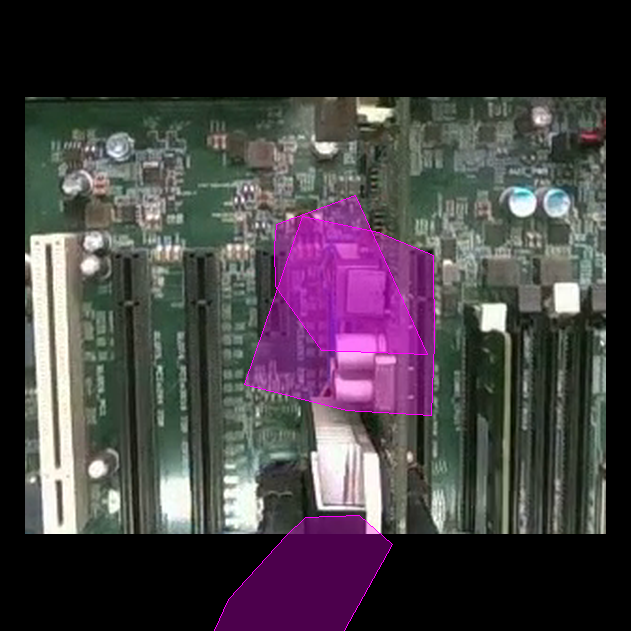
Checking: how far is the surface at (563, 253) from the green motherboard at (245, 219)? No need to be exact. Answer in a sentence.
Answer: The surface at (563, 253) and the green motherboard at (245, 219) are 94 mm apart.
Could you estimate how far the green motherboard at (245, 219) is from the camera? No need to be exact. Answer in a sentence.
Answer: The green motherboard at (245, 219) lies at roughly 213 mm from the camera.
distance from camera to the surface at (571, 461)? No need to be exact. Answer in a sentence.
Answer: In this image, the depth of the surface at (571, 461) is roughly 223 mm.
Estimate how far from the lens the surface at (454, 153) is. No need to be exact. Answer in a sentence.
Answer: The surface at (454, 153) lies at roughly 213 mm from the camera.
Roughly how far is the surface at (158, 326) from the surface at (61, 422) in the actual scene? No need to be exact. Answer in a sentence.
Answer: The Euclidean distance from the surface at (158, 326) to the surface at (61, 422) measures 38 mm.
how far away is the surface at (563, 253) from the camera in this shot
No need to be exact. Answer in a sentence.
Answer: From where the picture was taken, the surface at (563, 253) is about 218 mm away.
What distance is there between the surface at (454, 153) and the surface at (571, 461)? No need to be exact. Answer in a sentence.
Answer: The vector from the surface at (454, 153) to the surface at (571, 461) has a length of 97 mm.
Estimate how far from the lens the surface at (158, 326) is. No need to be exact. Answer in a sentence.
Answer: The camera is separated from the surface at (158, 326) by 215 mm.
